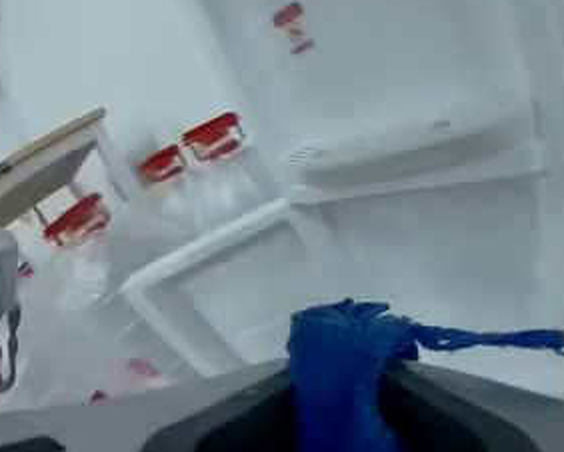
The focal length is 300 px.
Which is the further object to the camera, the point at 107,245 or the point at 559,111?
the point at 107,245

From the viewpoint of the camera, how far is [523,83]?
0.493 feet

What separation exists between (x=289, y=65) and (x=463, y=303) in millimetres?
380

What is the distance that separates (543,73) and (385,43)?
0.125m

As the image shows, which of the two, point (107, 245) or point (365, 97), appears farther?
point (107, 245)

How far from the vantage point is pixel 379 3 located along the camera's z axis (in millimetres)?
191

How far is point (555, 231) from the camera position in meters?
0.219

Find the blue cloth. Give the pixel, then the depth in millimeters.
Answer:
(339, 433), 82 millimeters

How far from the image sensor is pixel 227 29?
0.287 metres

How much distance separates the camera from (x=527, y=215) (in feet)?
0.754

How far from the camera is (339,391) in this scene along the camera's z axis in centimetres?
8.5

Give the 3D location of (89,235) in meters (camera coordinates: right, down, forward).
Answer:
(-0.378, 0.020, 0.570)

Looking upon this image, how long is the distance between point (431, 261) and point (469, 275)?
53mm

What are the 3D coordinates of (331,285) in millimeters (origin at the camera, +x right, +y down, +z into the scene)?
(74, 93, 464)

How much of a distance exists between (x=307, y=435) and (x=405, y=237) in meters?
0.308

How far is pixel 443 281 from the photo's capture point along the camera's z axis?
0.365 meters

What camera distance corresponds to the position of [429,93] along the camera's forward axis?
0.696 ft

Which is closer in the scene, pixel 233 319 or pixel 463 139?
pixel 463 139
